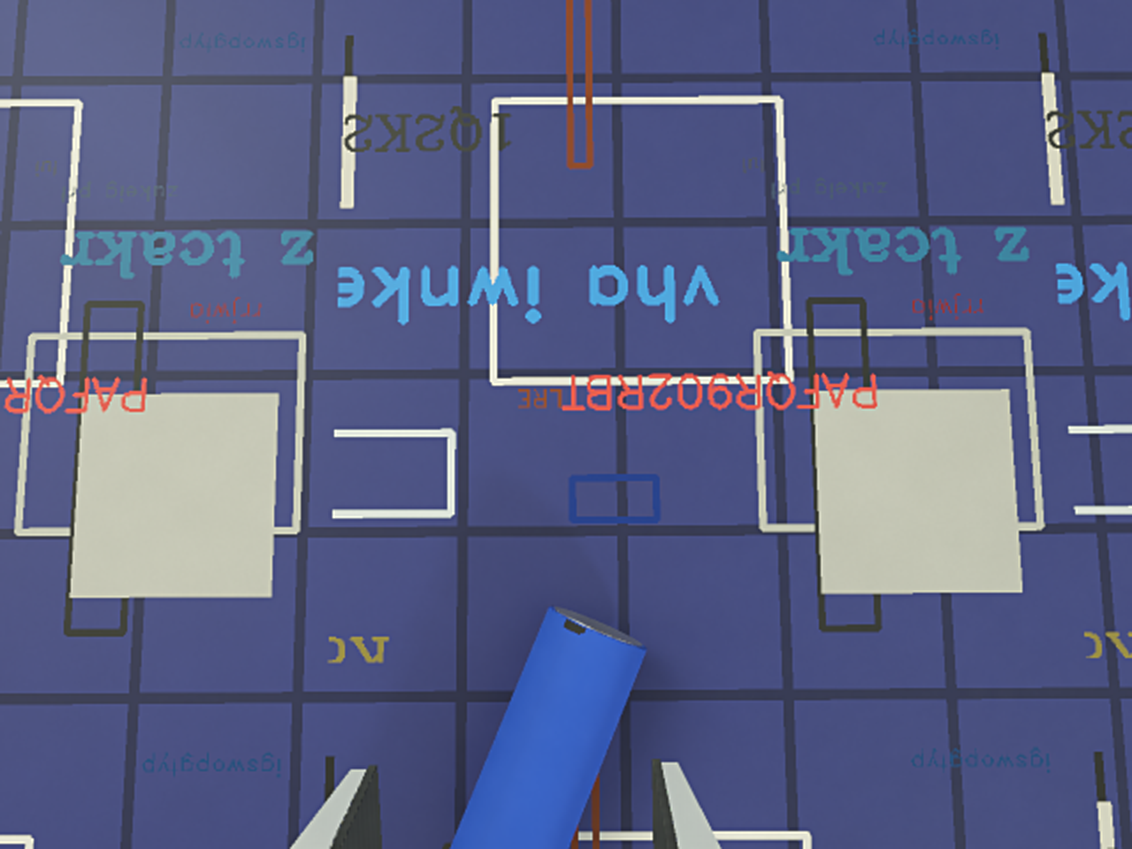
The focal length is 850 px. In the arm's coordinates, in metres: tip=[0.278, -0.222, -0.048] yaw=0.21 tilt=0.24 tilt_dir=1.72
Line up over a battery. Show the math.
Battery: pixel (552, 736)
Going straight down, the gripper lands at: (527, 746)
Gap right in the picture ≈ 0.006 m
Gap up in the picture ≈ 0.002 m
Picture right, in the arm's axes = (cos(yaw), sin(yaw)) = (cos(0.21), sin(0.21)) = (0.978, 0.208)
Picture up, in the arm's axes = (-sin(yaw), cos(yaw)) = (-0.208, 0.978)
Move = gap right × picture right + gap up × picture up = 0.006 × (0.978, 0.208) + 0.002 × (-0.208, 0.978) = (0.005, 0.003) m
Target = tip + move = (0.278, -0.222) + (0.005, 0.003) = (0.283, -0.219) m
Length of the move = √(0.005² + 0.003²) = 0.006 m
Lined up before moving (within 0.02 m)? 0.006 < 0.02, so yes
